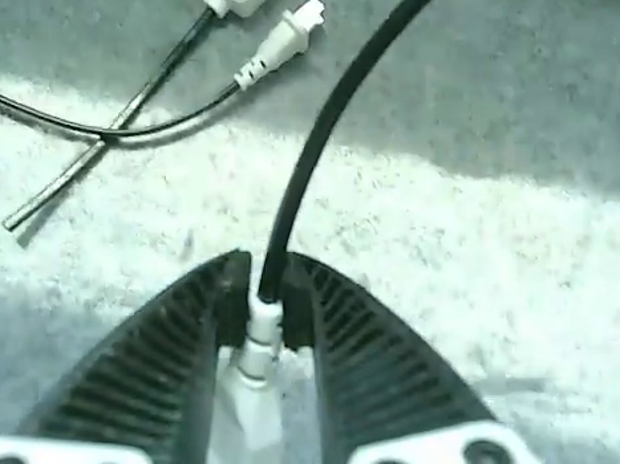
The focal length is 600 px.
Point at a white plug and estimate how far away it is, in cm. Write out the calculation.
Position in the image: (288, 36)
Endpoints: (253, 84), (319, 0)
Size in pixels = √((319 − 253)² + (84 − 0)²) = 107 px
Actual size ≈ 5.0 cm
Distance = focal length × actual size ÷ size in pixels = 600 × 5.0 ÷ 107 = 28.0 cm
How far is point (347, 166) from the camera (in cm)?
26.8
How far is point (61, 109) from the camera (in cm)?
27.1
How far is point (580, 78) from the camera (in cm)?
28.6
